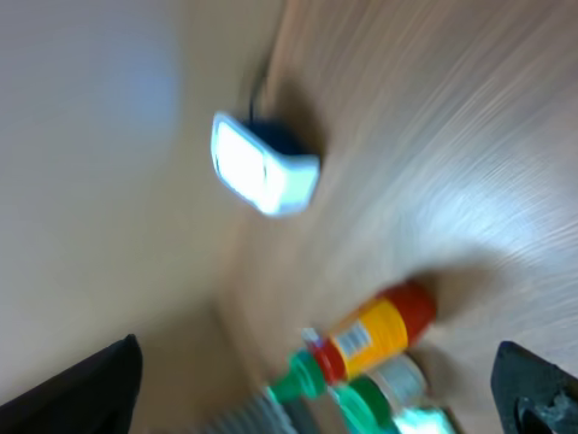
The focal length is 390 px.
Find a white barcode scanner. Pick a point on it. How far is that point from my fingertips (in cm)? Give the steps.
Where the fingertips would meet: at (315, 359), depth ≈ 9.5 cm
White barcode scanner: at (267, 169), depth ≈ 46.2 cm
Forward = object depth - fingertip depth = 46.2 - 9.5 = 36.7 cm
Right of the fingertips ≈ -5.7 cm
Down from the fingertips ≈ -8.9 cm
Total distance = sqrt(forward^2 + right^2 + down^2) = sqrt(36.7^2 + (-5.7)^2 + (-8.9)^2) = 38.2 cm
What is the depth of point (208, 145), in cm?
56.7
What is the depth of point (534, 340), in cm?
31.6
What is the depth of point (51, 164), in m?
0.445
